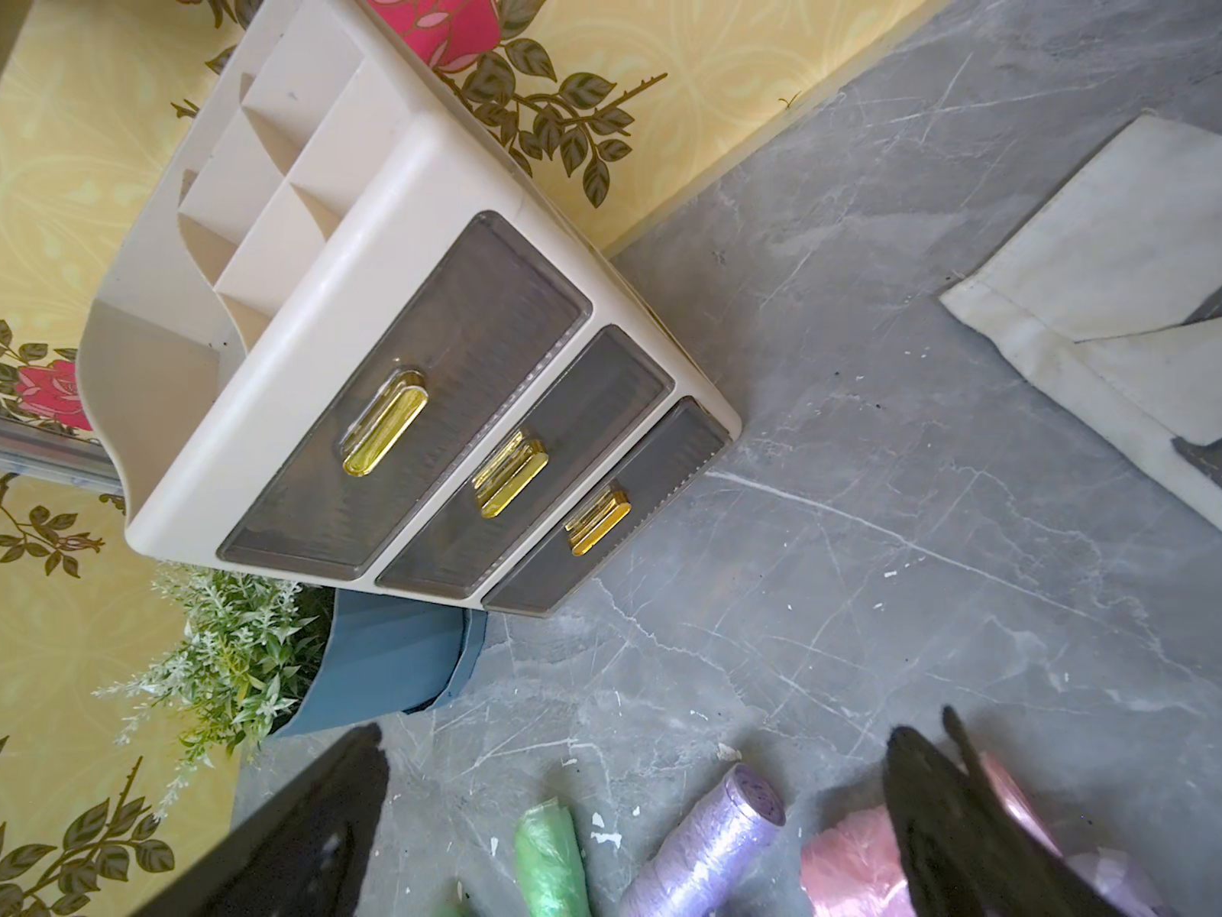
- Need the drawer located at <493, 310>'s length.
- 17.6 cm.
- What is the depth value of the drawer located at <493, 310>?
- 19.3 cm.
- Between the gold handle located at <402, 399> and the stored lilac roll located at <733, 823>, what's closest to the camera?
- The gold handle.
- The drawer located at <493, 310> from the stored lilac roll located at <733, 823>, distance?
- 25.0 cm.
